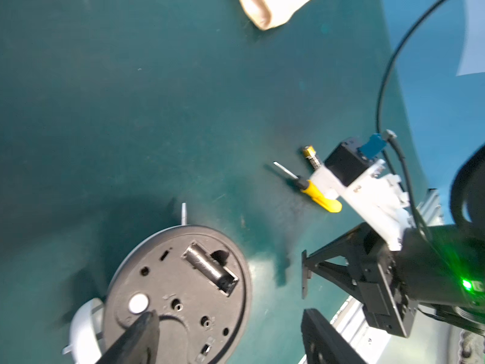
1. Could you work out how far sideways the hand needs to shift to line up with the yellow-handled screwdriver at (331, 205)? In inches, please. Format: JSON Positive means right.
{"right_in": 5.8}
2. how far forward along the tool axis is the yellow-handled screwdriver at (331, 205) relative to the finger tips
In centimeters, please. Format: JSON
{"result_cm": 19.9}
